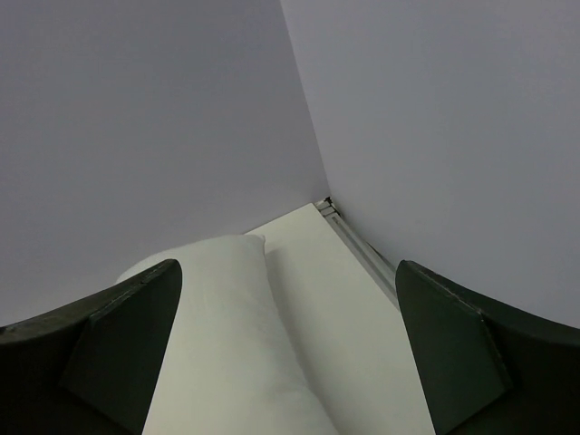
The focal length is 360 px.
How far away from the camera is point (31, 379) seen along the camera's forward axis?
6.5cm

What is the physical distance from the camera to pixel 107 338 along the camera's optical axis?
9.1 cm

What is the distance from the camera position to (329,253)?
80.0 cm

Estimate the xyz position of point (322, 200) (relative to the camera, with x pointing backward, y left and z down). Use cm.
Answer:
(-96.6, -9.2, -4.2)

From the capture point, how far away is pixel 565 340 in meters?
0.064

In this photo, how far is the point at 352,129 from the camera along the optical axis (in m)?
0.642

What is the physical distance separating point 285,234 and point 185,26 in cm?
49.7

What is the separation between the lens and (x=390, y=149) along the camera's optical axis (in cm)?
55.1

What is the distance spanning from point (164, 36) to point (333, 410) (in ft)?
2.275

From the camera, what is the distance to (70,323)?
0.080 meters

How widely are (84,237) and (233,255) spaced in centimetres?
38.7

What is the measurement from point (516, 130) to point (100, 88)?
661 millimetres

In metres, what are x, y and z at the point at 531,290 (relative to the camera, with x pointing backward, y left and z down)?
(-0.394, -0.272, 0.083)

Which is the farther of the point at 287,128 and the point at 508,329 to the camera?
the point at 287,128

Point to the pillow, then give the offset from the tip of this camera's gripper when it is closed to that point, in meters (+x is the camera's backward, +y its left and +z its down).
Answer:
(217, 344), offset (-0.319, 0.089, 0.151)

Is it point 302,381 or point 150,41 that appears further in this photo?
point 150,41

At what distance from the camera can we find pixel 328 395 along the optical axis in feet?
1.847

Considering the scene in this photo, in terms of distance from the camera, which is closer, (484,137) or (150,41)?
(484,137)
